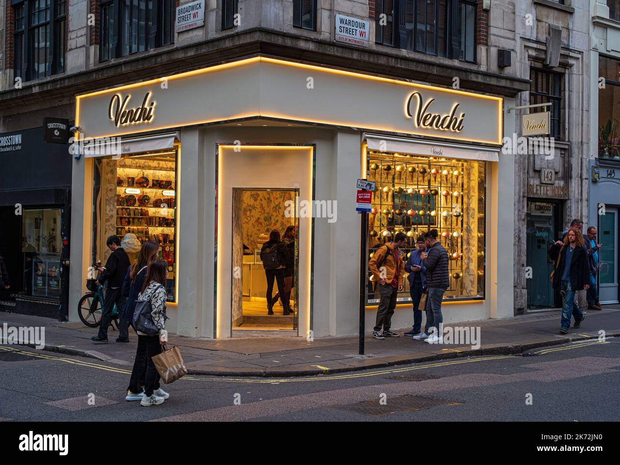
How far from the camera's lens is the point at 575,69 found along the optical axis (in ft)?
62.3

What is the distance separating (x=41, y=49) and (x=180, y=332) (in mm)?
9379

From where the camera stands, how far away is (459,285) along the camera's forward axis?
55.4 ft

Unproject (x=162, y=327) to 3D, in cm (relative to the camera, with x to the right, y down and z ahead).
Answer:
(-172, 110, 828)

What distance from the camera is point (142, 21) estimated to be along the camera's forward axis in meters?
16.0

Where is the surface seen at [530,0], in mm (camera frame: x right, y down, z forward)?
(5536, -5824, 17901)

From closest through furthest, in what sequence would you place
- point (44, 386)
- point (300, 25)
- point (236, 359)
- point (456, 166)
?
point (44, 386) < point (236, 359) < point (300, 25) < point (456, 166)

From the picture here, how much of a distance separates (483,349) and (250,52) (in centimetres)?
686

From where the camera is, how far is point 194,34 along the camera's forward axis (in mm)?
14377

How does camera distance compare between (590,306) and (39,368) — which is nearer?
(39,368)

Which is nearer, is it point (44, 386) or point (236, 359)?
point (44, 386)

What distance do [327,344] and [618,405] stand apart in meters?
6.05

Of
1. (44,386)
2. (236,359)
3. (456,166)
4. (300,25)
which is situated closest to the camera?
(44,386)

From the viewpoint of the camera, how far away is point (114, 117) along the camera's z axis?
16.1 m

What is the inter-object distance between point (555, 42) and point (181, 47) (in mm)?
9695

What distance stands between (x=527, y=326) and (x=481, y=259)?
7.31 ft

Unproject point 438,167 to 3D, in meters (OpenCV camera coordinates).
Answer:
(2.99, -1.52, 16.61)

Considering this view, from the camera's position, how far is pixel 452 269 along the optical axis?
16.9 meters

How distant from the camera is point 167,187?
50.6 feet

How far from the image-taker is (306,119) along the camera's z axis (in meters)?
13.7

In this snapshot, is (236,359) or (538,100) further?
(538,100)

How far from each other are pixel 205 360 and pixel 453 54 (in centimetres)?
952

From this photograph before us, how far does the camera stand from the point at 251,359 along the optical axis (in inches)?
452
